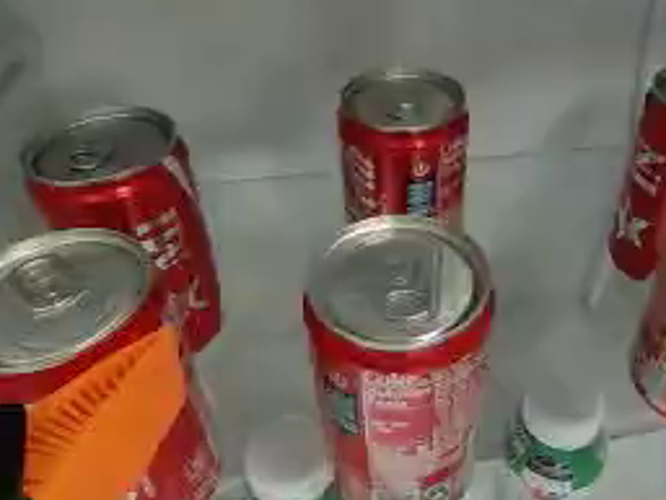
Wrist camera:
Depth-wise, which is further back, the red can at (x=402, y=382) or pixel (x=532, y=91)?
Pixel (x=532, y=91)
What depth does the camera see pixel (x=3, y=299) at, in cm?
19.1 cm
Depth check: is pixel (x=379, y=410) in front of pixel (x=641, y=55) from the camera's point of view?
Yes
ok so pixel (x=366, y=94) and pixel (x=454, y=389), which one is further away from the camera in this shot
Pixel (x=366, y=94)
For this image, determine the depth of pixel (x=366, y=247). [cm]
18.9 cm
